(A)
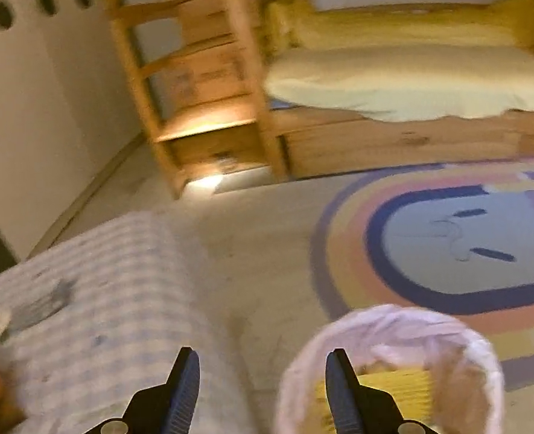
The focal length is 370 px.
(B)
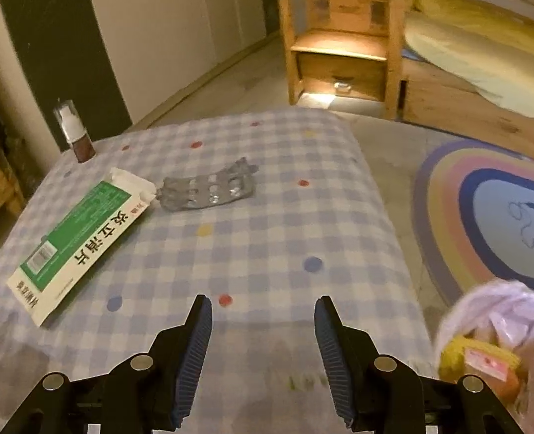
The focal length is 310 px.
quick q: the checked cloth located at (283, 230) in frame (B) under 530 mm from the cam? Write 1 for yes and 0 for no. 1
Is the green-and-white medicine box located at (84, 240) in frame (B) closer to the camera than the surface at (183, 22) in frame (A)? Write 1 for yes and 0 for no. 1
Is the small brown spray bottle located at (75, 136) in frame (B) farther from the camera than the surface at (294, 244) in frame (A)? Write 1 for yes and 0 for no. 0
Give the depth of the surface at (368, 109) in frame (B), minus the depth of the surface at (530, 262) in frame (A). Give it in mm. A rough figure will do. 467 mm.
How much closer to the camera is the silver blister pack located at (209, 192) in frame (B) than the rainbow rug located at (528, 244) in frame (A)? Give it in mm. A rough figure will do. 564 mm.
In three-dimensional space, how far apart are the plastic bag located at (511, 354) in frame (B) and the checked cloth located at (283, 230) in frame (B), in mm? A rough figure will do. 437 mm.
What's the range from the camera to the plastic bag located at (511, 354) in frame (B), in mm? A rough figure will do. 335 mm.
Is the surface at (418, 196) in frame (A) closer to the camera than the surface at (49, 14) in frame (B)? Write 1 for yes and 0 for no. 0
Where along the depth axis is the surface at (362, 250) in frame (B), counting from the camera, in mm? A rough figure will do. 239 mm.
